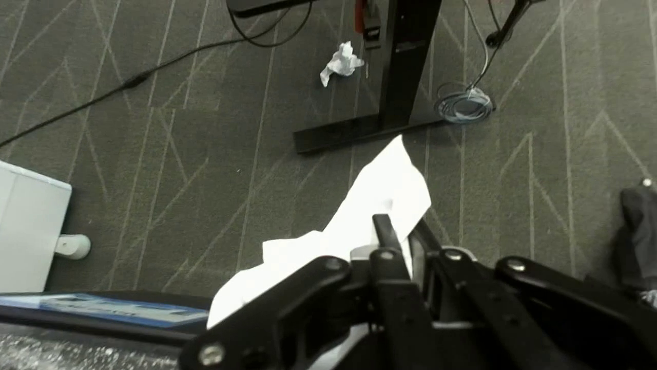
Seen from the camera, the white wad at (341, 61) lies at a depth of 49 inches.
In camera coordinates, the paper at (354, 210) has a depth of 7 inches.
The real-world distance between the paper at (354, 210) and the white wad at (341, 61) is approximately 46 inches.
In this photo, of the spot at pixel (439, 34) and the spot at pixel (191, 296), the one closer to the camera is the spot at pixel (191, 296).
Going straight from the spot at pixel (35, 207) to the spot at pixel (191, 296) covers 20 inches.
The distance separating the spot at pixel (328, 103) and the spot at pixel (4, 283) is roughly 41 inches.
